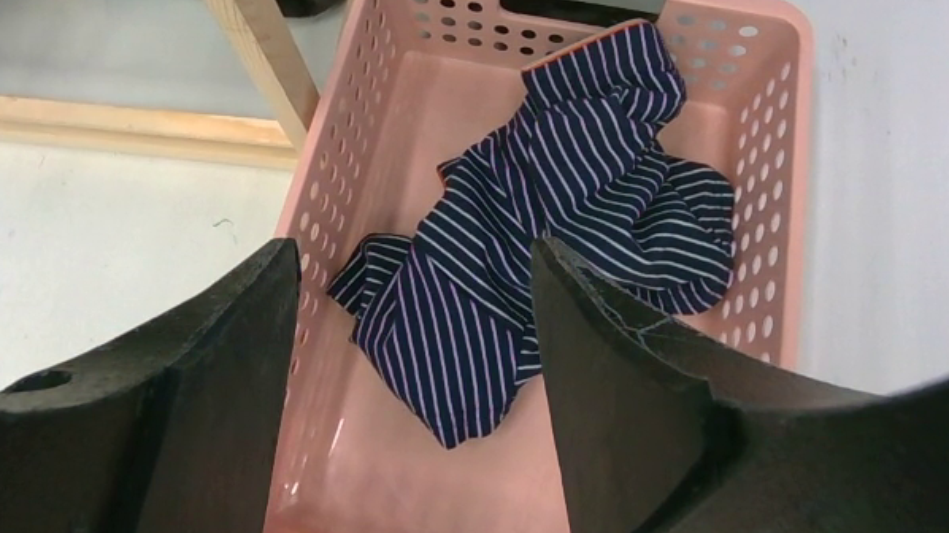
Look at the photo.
Query: What forward distance along the gripper's pointing direction separates the fingertips from the navy striped underwear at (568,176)?
Result: 4.2 inches
Query: How far off is the pink basket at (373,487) from whoever took this picture?
Result: 12.8 inches
Query: Is the pink basket found on the right side of the jaws from the camera's view? (yes/no)
Result: no
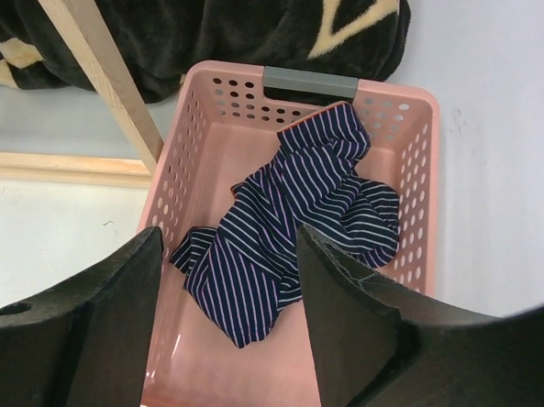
Query: What forward distance along the gripper's pointing direction separates the fingertips from the navy striped underwear at (235,259)?
Result: 2.9 inches
Query: How far off is the pink basket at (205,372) from whoever took this picture?
Result: 12.9 inches
Query: Is the pink basket found on the right side of the jaws from the camera's view? (yes/no)
Result: no
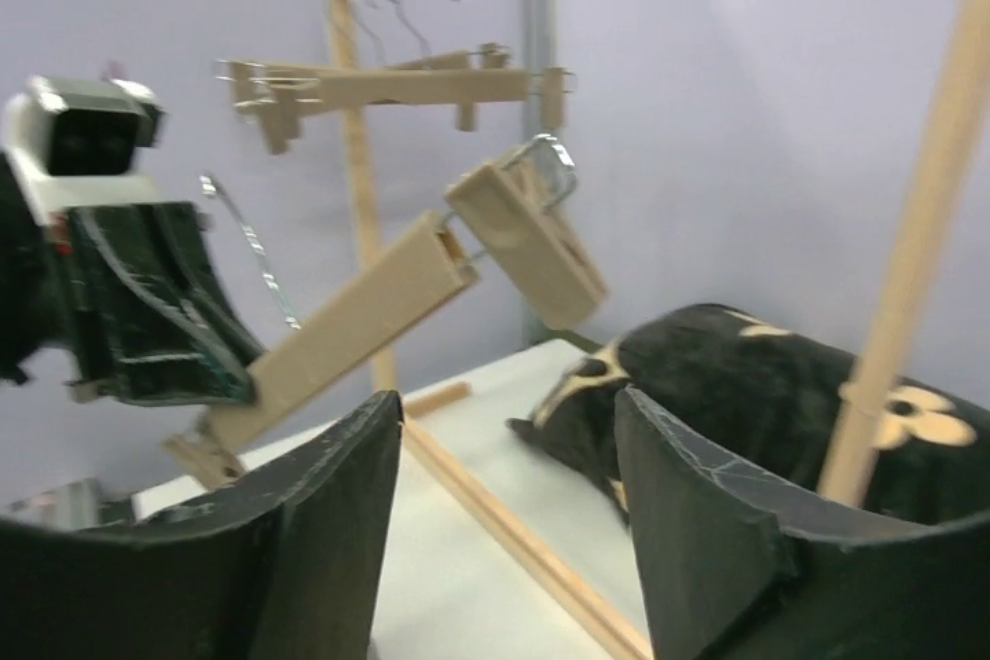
Query: What forward distance along the gripper's pointing direction separates the fingertips from the wooden post at (963,102)?
Result: 4.8 inches
Query: Is the wooden post at (963,102) found on the right side of the jaws from the camera's view? (yes/no)
Result: yes
